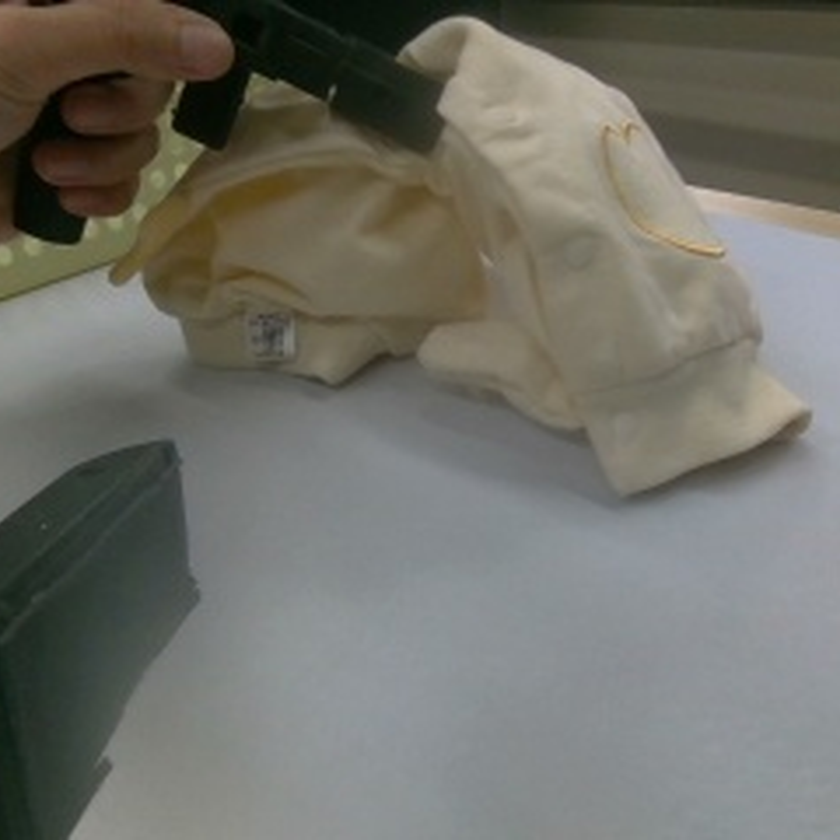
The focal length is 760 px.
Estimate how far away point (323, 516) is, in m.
0.238
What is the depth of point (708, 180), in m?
1.506
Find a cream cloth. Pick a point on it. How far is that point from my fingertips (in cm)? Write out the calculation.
Where the fingertips would meet: pixel (524, 464), depth ≈ 11.2 cm
Cream cloth: pixel (512, 257), depth ≈ 25.4 cm
Forward = object depth - fingertip depth = 25.4 - 11.2 = 14.2 cm
Right of the fingertips ≈ 0.7 cm
Down from the fingertips ≈ -6.1 cm
Total distance = √(forward² + right² + down²) = √(14.2² + 0.7² + (-6.1)²) = 15.5 cm
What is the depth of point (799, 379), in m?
0.291
